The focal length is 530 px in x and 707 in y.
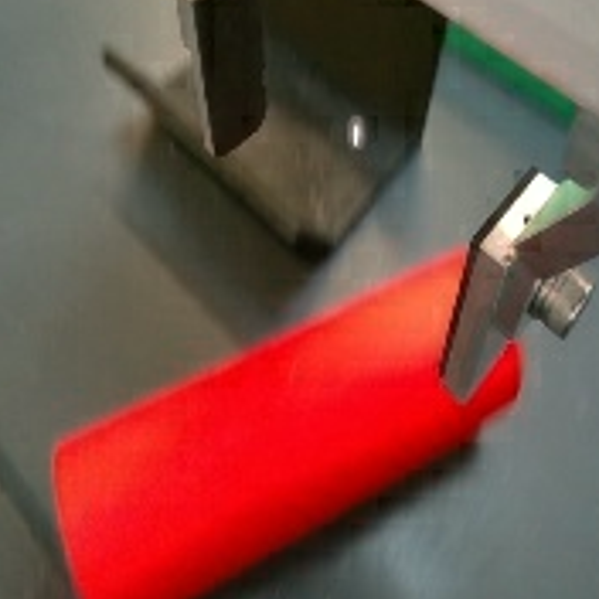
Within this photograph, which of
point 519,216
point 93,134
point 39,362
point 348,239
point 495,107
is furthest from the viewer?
point 495,107

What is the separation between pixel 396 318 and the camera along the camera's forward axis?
17.7 cm

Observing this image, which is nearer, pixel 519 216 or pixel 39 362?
pixel 519 216

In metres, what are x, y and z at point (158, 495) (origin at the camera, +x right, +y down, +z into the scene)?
(-0.040, 0.042, 0.151)

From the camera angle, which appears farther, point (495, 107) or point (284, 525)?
point (495, 107)

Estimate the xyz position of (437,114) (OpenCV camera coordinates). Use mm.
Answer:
(77, -77, 296)

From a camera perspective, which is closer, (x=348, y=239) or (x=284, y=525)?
(x=284, y=525)

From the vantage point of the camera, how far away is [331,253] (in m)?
0.25

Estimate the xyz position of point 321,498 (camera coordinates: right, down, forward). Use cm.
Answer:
(0.7, 4.7, 16.5)

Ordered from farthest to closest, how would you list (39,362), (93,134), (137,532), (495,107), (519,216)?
(495,107) → (93,134) → (39,362) → (137,532) → (519,216)

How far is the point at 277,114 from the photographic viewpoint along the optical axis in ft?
0.92

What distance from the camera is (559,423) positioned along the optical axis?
0.708 ft

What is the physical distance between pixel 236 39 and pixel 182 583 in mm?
125

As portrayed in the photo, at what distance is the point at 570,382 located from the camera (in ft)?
0.74

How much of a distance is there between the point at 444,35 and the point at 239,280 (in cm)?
12.4

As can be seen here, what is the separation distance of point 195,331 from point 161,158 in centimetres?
8.2

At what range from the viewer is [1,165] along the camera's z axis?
26.8 cm

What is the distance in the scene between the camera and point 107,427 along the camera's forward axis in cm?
16.2

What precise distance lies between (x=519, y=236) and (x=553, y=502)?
0.13m

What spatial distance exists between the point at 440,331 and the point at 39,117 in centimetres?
22.6

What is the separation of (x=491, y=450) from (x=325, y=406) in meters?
0.09

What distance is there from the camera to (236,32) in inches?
6.51

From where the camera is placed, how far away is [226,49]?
16.6 centimetres
